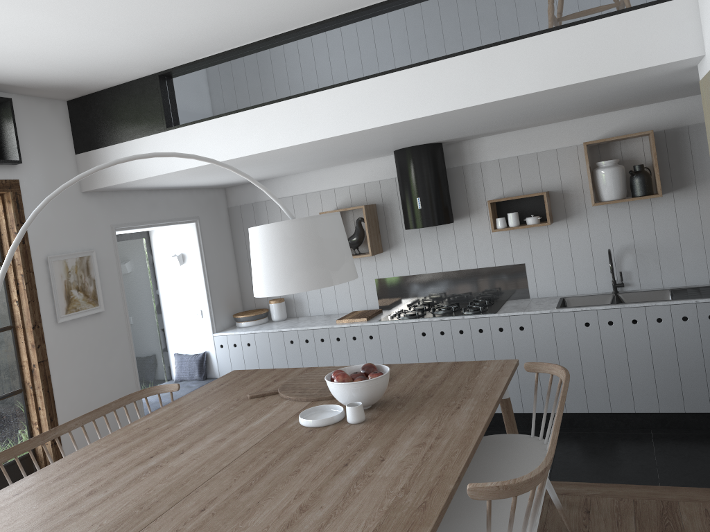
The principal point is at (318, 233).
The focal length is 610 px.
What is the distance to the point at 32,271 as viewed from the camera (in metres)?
4.15

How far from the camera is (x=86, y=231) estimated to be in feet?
15.1

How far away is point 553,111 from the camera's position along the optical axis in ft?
13.5

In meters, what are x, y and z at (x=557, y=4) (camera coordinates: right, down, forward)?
(1.23, -1.19, 3.18)

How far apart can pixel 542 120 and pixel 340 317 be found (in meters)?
2.43

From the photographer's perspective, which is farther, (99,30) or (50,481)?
(99,30)

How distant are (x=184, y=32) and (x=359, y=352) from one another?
2.97 metres

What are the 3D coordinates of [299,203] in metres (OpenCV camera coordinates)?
(-0.20, -0.29, 5.97)

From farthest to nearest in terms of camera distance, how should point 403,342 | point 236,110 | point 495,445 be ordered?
point 403,342, point 236,110, point 495,445

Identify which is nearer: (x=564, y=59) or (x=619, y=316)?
(x=564, y=59)

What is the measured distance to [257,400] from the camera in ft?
10.9

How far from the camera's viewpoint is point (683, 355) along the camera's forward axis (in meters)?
4.17

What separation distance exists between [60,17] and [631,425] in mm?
4460

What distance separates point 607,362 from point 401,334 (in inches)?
60.1

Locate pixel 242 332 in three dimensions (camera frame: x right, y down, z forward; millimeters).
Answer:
(-717, 928, 5701)

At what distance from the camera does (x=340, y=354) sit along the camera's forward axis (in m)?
5.29

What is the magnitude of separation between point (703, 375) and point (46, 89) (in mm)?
4874

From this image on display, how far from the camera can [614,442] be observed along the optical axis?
4.16m

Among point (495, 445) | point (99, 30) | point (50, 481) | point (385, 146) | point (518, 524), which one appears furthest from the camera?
point (385, 146)

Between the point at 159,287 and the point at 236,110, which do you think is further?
the point at 159,287

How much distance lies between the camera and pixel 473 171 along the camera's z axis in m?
5.23

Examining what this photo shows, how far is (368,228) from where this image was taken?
17.7 feet

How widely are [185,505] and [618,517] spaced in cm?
216
